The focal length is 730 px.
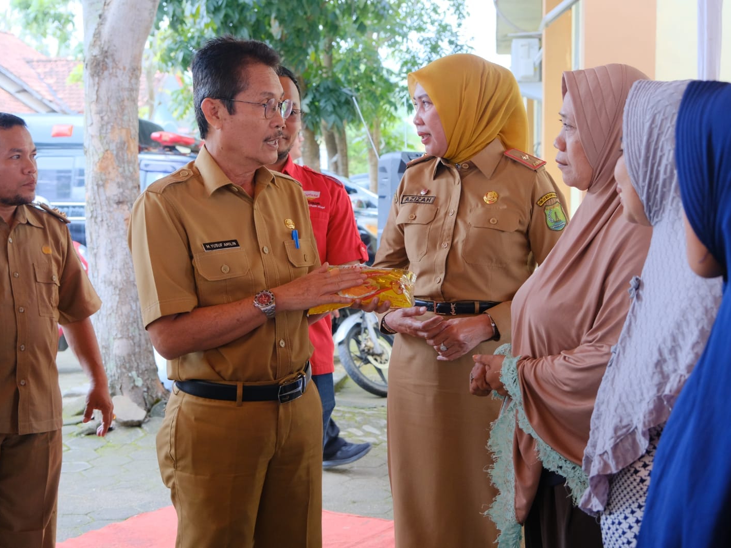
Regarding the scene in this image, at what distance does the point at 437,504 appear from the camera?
2.54 metres

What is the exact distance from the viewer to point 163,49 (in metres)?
12.4

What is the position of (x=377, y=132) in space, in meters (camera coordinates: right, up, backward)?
(0.34, 3.81, -19.72)

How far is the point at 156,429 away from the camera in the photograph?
18.2ft

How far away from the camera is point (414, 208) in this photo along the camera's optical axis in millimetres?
2692

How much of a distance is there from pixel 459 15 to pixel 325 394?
15.5 metres

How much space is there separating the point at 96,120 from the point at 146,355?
181 centimetres

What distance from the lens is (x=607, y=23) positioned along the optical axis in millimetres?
4561

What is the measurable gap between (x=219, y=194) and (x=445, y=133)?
887 millimetres

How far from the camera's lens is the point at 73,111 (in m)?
22.9

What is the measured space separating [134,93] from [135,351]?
1.96 m

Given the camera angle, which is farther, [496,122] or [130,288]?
[130,288]

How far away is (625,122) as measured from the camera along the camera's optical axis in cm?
132

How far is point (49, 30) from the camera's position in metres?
23.5

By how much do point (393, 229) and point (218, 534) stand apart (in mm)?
1286

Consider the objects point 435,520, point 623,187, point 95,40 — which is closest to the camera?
point 623,187

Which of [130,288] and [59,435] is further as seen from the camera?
[130,288]

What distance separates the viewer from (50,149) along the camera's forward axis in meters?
9.75

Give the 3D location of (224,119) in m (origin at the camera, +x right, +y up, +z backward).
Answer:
(-0.41, 0.45, -2.15)

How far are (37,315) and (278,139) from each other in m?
1.18

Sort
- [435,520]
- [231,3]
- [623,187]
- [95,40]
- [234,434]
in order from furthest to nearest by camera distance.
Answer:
[231,3], [95,40], [435,520], [234,434], [623,187]

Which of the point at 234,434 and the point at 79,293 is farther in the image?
the point at 79,293

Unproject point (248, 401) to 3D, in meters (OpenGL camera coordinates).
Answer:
(-0.33, -0.36, -2.06)
